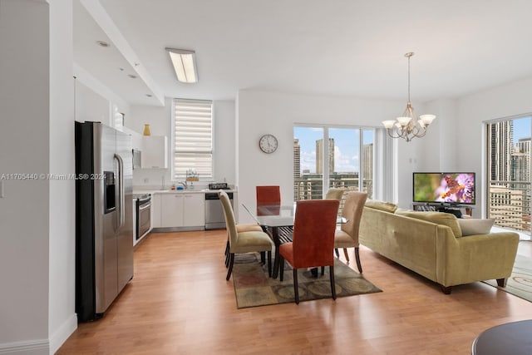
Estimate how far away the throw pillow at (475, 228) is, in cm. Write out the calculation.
Endpoints: (458, 224), (493, 223)
True size ≈ 37.0 cm
Size in the image = √((493 - 458)² + (224 - 223)²) = 35 px
Focal length ≈ 250 px
Depth = focal length · true size / size in the image = 250 · 37.0 / 35 = 264.3 cm
